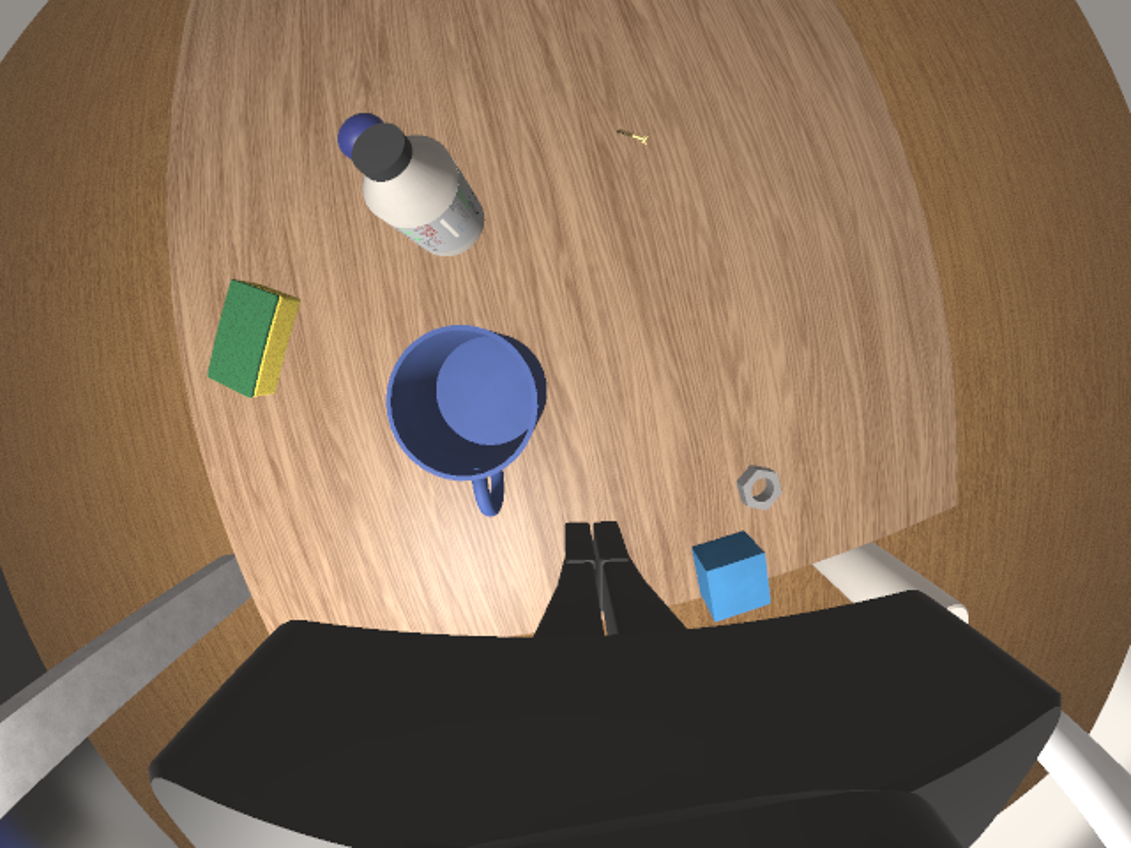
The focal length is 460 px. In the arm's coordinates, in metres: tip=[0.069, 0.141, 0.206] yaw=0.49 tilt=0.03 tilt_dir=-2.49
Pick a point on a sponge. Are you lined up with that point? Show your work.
Sponge: pixel (251, 338)
Where the gripper would land: (581, 442)
Error right in the picture ≈ -0.268 m
Error up in the picture ≈ 0.097 m
Picture right, in the arm's axes = (cos(yaw), sin(yaw)) = (cos(0.49), sin(0.49)) = (0.882, 0.471)
Picture up, in the arm's axes = (-sin(yaw), cos(yaw)) = (-0.471, 0.882)
Move = error right × picture right + error up × picture up = -0.268 × (0.882, 0.471) + 0.097 × (-0.471, 0.882) = (-0.282, -0.041) m
Target = tip + move = (0.069, 0.141) + (-0.282, -0.041) = (-0.213, 0.100) m
Distance to move = √((-0.282)² + (-0.041)²) = 0.285 m
Lined up (within 0.02 m)? 0.285 ≥ 0.02, so no
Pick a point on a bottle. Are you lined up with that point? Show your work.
Bottle: pixel (417, 189)
Where the gripper would land: (581, 442)
Error right in the picture ≈ -0.089 m
Error up in the picture ≈ 0.164 m
Picture right, in the arm's axes = (cos(yaw), sin(yaw)) = (cos(0.49), sin(0.49)) = (0.882, 0.471)
Picture up, in the arm's axes = (-sin(yaw), cos(yaw)) = (-0.471, 0.882)
Move = error right × picture right + error up × picture up = -0.089 × (0.882, 0.471) + 0.164 × (-0.471, 0.882) = (-0.156, 0.103) m
Target = tip + move = (0.069, 0.141) + (-0.156, 0.103) = (-0.087, 0.244) m
Distance to move = √((-0.156)² + 0.103²) = 0.187 m
Lined up (within 0.02 m)? 0.187 ≥ 0.02, so no
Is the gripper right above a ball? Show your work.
Ball: pixel (354, 129)
Where the gripper would land: (581, 442)
Error right in the picture ≈ -0.173 m
Error up in the picture ≈ 0.259 m
Picture right, in the arm's axes = (cos(yaw), sin(yaw)) = (cos(0.49), sin(0.49)) = (0.882, 0.471)
Picture up, in the arm's axes = (-sin(yaw), cos(yaw)) = (-0.471, 0.882)
Move = error right × picture right + error up × picture up = -0.173 × (0.882, 0.471) + 0.259 × (-0.471, 0.882) = (-0.275, 0.147) m
Target = tip + move = (0.069, 0.141) + (-0.275, 0.147) = (-0.206, 0.288) m
Distance to move = √((-0.275)² + 0.147²) = 0.312 m
Lined up (within 0.02 m)? 0.312 ≥ 0.02, so no
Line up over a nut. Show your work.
Nut: pixel (766, 493)
Where the gripper would land: (581, 442)
Error right in the picture ≈ 0.156 m
Error up in the picture ≈ -0.046 m
Picture right, in the arm's axes = (cos(yaw), sin(yaw)) = (cos(0.49), sin(0.49)) = (0.882, 0.471)
Picture up, in the arm's axes = (-sin(yaw), cos(yaw)) = (-0.471, 0.882)
Move = error right × picture right + error up × picture up = 0.156 × (0.882, 0.471) + (-0.046) × (-0.471, 0.882) = (0.159, 0.033) m
Target = tip + move = (0.069, 0.141) + (0.159, 0.033) = (0.228, 0.174) m
Distance to move = √(0.159² + 0.033²) = 0.162 m
Lined up before moving (within 0.02 m)? 0.162 ≥ 0.02, so no
